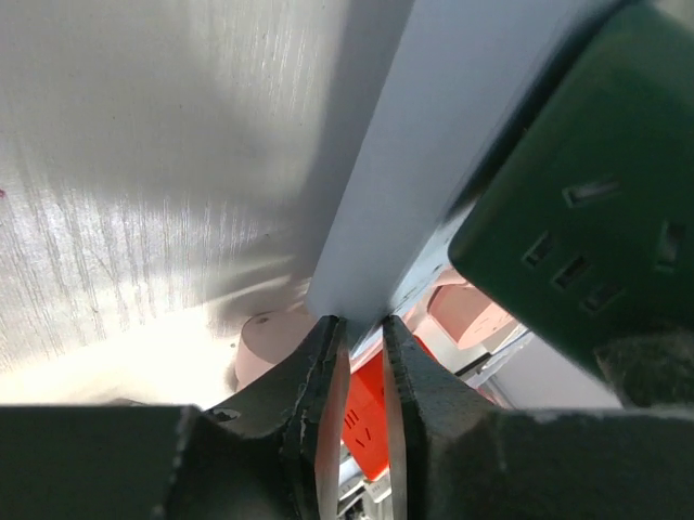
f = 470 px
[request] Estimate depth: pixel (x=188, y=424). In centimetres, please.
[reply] 3.4 cm.
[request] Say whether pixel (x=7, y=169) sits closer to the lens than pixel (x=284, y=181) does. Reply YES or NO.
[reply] YES.
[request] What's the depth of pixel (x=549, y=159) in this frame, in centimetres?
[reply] 7.6 cm.
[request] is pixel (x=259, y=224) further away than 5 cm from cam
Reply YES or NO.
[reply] YES.
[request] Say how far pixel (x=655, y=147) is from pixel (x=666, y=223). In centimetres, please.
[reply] 1.1 cm.
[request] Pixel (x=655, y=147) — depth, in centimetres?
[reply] 6.6 cm.
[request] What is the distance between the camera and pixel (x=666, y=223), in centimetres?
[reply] 6.8 cm.
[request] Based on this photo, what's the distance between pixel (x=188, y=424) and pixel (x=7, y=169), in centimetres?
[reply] 7.3 cm.
